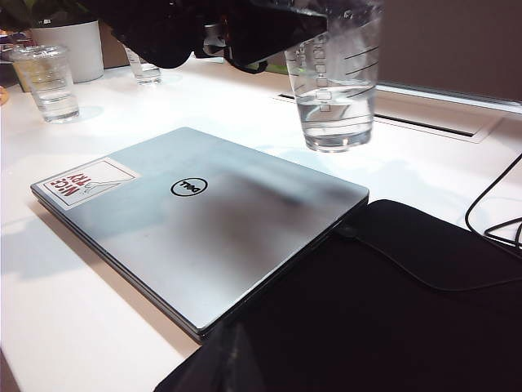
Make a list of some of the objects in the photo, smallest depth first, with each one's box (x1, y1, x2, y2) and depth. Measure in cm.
- black mouse pad: [156, 201, 522, 392], 26.5 cm
- silver laptop: [31, 128, 368, 341], 34.9 cm
- white plant pot: [32, 20, 104, 82], 90.5 cm

